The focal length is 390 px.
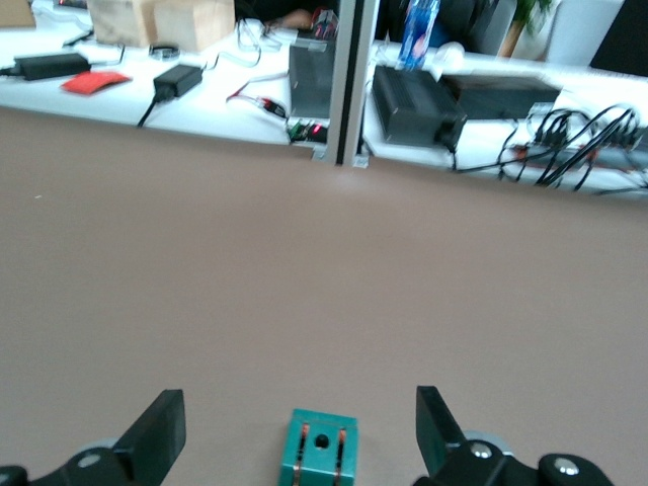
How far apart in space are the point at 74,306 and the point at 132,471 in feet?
0.885

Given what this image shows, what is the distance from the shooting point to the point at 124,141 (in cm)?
54.0

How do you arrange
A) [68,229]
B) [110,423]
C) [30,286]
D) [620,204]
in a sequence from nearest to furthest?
[110,423], [30,286], [68,229], [620,204]

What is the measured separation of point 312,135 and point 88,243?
340mm

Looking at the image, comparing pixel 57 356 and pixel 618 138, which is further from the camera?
pixel 618 138

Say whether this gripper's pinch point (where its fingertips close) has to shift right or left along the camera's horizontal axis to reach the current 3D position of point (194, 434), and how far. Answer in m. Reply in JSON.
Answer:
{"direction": "left", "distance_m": 0.078}

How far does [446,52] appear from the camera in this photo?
94.4 cm

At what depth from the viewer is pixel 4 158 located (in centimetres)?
48.4

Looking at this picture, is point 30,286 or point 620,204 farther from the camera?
point 620,204

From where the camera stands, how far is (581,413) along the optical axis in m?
0.298

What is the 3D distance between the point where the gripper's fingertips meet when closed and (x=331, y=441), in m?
0.074

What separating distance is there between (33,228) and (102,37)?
659mm

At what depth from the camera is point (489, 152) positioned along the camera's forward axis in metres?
0.628

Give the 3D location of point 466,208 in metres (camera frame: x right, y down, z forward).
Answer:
(0.176, -0.050, 0.495)

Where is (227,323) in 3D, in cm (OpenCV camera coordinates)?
(-8.4, 6.4, 33.1)

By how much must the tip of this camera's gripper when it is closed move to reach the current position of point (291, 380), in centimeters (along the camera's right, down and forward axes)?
(-1.7, 3.8, 13.3)

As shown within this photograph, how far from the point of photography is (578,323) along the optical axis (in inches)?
14.43

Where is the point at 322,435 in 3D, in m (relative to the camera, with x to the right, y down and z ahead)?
(-0.003, 0.108, 0.223)

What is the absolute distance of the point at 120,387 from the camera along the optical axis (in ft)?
0.921

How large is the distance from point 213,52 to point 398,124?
1.730 feet

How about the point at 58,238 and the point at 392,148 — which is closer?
the point at 58,238

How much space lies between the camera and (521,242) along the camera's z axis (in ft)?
1.487

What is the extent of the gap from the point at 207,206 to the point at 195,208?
13 mm

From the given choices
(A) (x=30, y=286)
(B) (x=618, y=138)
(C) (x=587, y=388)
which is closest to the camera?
(C) (x=587, y=388)

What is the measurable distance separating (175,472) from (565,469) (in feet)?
0.758

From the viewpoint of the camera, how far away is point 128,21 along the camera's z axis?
81.4 centimetres

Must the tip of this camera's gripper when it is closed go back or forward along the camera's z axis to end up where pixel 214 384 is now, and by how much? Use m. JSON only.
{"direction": "forward", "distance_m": 0.125}
